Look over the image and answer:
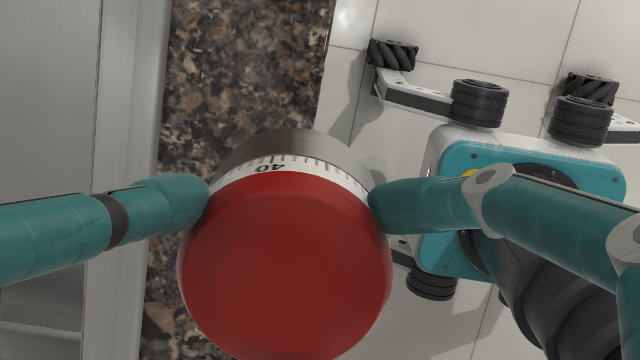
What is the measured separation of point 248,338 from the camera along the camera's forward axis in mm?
166

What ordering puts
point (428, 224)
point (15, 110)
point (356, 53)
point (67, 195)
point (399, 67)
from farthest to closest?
point (356, 53)
point (399, 67)
point (15, 110)
point (428, 224)
point (67, 195)

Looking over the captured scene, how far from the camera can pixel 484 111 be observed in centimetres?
92.7

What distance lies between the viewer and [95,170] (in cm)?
36.2

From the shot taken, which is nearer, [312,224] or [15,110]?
[312,224]

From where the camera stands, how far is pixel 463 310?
4.697 feet

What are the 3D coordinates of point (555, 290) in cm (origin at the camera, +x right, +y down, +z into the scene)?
(25.4, 11.9, 64.5)

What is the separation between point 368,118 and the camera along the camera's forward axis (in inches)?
50.45

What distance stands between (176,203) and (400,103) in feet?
2.90

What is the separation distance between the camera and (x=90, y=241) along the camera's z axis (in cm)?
11.8

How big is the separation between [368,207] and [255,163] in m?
0.04

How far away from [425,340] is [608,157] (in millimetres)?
598

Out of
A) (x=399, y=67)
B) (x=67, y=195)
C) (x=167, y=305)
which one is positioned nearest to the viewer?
(x=67, y=195)

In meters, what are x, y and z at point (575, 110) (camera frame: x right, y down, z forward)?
(0.400, -0.109, 0.935)

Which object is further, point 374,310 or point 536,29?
point 536,29

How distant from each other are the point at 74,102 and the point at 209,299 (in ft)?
1.37

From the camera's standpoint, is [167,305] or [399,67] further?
[399,67]

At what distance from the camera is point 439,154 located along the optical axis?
2.969 feet

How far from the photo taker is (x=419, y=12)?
1.21m

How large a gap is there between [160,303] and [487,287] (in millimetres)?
1147

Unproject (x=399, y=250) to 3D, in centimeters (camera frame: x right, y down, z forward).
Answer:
(14.1, 12.5, 105.7)

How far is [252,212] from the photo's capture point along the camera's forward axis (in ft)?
0.51

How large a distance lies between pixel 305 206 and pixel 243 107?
0.21 metres
